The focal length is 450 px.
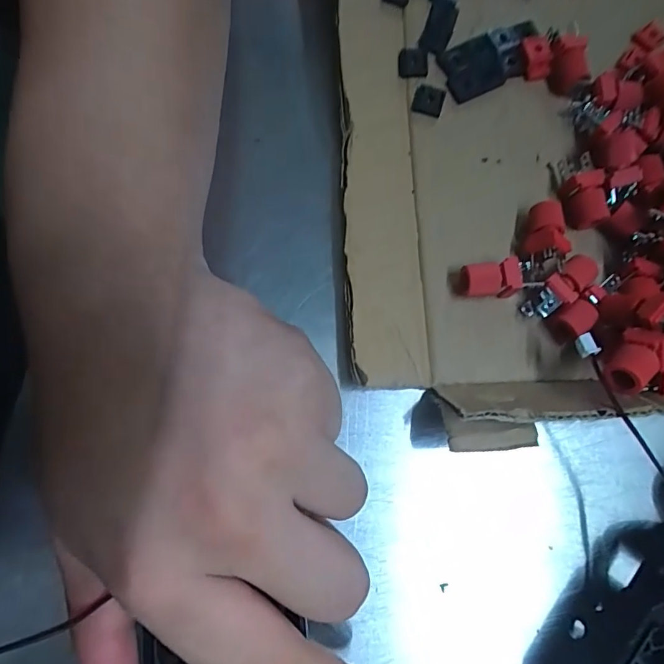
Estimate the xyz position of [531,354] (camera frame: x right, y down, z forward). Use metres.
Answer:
(0.086, 0.009, 0.193)

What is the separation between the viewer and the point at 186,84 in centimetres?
14.1

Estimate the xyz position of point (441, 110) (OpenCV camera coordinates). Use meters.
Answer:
(0.053, -0.107, 0.218)

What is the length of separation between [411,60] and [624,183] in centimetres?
11.5

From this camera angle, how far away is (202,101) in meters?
0.15

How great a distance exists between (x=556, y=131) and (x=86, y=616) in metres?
0.27

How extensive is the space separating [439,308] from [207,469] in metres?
0.13

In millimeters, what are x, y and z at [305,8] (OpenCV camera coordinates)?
(-15, -190, 264)

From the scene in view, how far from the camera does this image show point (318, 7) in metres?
0.27

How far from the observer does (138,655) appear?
0.13 m

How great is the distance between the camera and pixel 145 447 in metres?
0.11

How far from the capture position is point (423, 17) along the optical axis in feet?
0.74

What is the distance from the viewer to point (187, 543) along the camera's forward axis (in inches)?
4.14

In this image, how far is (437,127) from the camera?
0.22 metres

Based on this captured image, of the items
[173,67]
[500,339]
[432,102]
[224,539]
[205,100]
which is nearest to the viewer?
[224,539]

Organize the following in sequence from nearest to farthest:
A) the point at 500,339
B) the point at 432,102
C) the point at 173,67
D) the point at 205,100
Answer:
the point at 173,67 → the point at 205,100 → the point at 500,339 → the point at 432,102

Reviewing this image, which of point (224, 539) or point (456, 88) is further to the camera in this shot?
point (456, 88)

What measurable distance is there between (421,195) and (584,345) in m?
0.10

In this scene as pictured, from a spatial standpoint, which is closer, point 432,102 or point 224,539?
point 224,539

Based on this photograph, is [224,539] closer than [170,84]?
Yes

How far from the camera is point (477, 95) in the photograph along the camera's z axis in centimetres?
21.9

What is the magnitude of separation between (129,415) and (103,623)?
6.5 centimetres

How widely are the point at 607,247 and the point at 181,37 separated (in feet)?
0.64
